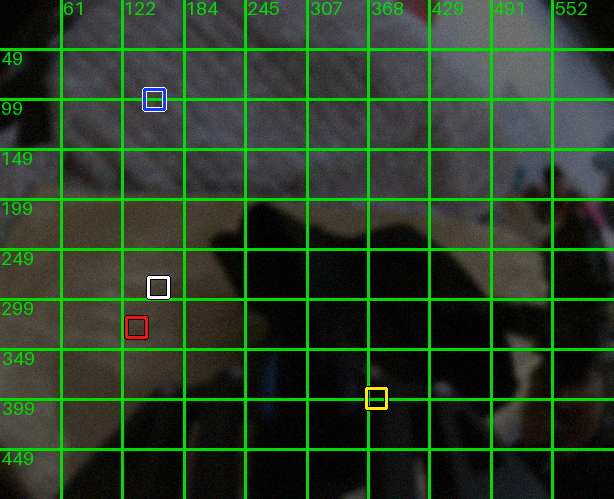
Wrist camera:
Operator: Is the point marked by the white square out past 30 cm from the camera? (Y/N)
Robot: N
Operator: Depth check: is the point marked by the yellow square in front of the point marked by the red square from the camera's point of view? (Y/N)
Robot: Y
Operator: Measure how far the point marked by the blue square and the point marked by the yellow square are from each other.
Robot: 45.6 cm
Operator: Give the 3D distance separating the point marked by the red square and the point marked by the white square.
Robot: 5.4 cm
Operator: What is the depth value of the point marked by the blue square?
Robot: 25.9 cm
